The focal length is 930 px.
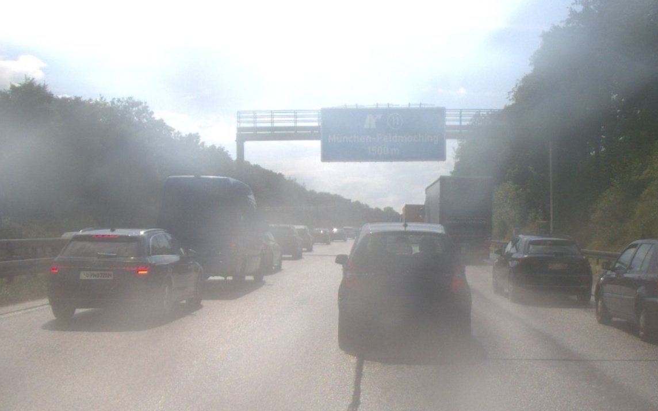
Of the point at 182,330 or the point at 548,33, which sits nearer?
the point at 182,330

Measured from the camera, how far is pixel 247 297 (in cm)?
2064

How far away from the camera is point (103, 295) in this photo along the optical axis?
1446cm

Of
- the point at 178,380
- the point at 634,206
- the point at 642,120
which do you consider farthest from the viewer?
the point at 642,120

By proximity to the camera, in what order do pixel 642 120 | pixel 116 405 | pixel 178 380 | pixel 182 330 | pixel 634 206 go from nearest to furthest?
pixel 116 405, pixel 178 380, pixel 182 330, pixel 634 206, pixel 642 120

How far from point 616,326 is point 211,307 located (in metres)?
7.54

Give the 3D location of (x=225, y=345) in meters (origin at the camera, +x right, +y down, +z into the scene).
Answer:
(-1.35, 1.75, 12.31)

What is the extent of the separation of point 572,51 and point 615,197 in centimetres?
1070

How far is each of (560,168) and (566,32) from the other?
1178 centimetres

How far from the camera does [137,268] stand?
14589mm

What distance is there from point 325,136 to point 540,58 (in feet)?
61.2

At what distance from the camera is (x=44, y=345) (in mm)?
12306

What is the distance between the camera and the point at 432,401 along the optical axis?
824 centimetres

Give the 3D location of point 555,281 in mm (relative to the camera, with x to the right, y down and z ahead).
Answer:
(4728, 1514, 19049)

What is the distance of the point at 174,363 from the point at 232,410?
292cm

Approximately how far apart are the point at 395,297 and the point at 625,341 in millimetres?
3493

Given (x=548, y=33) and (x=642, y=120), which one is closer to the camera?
(x=548, y=33)

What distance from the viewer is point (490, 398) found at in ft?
27.2

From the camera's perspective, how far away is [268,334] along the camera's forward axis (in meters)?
13.5

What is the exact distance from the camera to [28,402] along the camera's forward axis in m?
8.23

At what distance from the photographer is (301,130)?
60207 mm

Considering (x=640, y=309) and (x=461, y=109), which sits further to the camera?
(x=461, y=109)

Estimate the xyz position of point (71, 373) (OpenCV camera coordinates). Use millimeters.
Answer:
(-2710, 1690, 10061)
